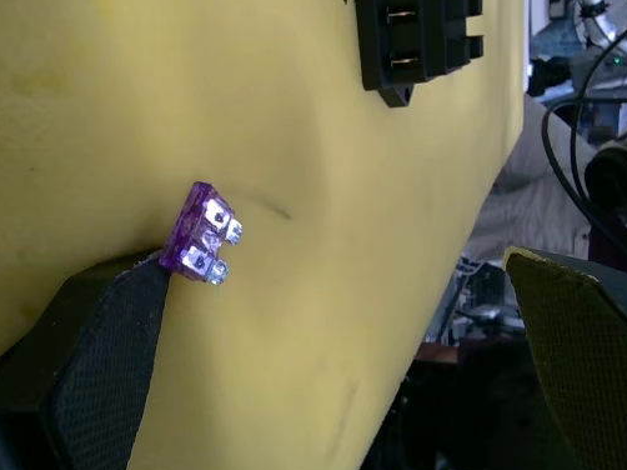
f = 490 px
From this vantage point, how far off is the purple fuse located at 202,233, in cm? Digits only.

9.1

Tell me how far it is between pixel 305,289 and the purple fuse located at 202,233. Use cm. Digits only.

5.8

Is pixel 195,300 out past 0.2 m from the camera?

No.

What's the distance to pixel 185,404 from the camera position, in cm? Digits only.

10.2

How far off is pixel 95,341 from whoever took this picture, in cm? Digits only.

6.2

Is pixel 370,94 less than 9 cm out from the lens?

No.

